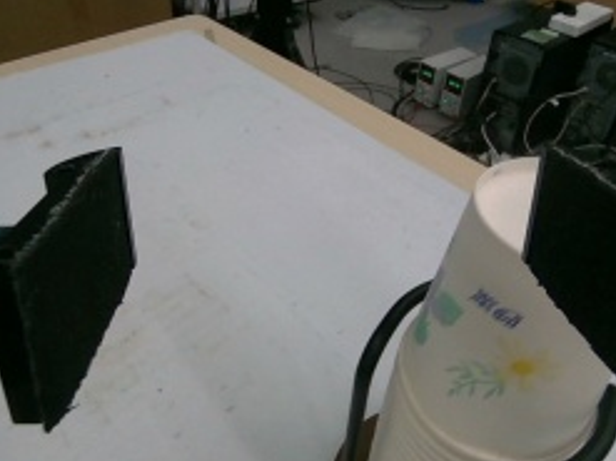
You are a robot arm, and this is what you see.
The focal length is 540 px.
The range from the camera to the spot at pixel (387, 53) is 228.6 centimetres.
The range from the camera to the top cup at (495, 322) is 15.4 centimetres.
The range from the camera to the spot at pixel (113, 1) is 192.8 centimetres.
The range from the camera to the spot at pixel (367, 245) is 42.6 centimetres.
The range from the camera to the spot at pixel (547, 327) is 14.7 centimetres.
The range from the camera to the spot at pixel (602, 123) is 159.6 centimetres.
